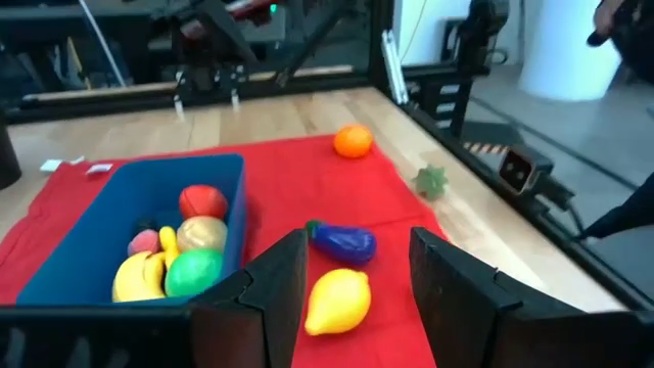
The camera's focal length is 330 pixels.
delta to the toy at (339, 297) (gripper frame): Left by 4 mm; down by 99 mm; forward by 98 mm.
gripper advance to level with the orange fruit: 357 mm.
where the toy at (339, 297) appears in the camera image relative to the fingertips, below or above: Below.
